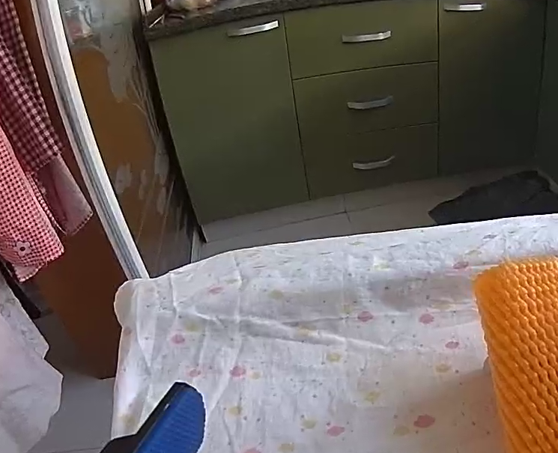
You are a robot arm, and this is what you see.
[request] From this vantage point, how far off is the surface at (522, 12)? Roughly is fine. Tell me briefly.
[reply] Estimated at 1.2 meters.
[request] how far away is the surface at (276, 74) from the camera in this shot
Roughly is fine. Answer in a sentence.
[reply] Its depth is about 1.3 meters.
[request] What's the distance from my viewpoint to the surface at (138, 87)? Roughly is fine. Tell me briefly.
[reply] Close to 1.2 meters.
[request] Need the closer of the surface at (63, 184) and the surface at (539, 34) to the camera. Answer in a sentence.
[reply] The surface at (63, 184) is closest.
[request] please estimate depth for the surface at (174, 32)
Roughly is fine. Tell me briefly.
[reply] 1.2 meters, roughly.
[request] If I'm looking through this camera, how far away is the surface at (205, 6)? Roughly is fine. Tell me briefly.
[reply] 1.3 meters or so.
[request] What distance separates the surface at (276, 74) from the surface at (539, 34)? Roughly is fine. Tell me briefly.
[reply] Estimated: 0.9 meters.
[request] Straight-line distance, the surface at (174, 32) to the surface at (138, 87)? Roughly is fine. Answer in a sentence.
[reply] It comes to 0.2 meters.
